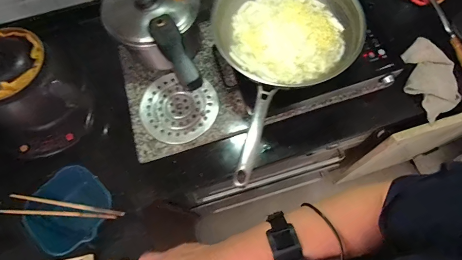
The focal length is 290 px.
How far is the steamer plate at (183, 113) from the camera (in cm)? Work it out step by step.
Edges: (138, 109), (219, 109)
Actual size ≈ 19.9 cm
Size in pixels = 219 − 138 = 81 px
Distance = focal length × actual size ÷ size in pixels = 290 × 19.9 ÷ 81 = 71.2 cm
